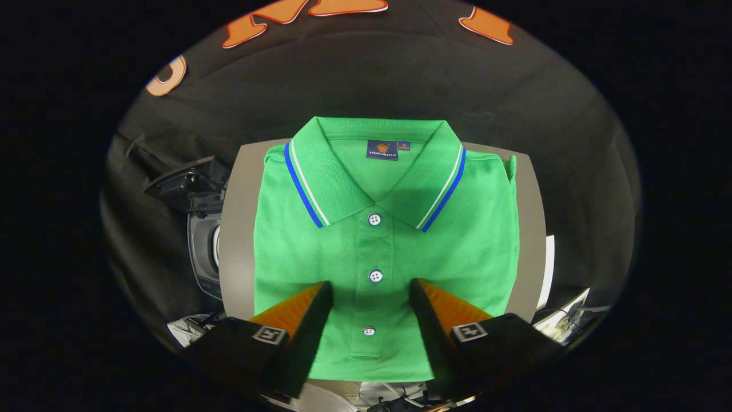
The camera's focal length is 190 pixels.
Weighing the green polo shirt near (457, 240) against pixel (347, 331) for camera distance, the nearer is pixel (347, 331).
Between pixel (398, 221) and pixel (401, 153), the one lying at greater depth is pixel (401, 153).
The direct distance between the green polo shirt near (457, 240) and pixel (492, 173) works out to 9.8 cm.
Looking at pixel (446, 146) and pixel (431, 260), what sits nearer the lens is pixel (431, 260).
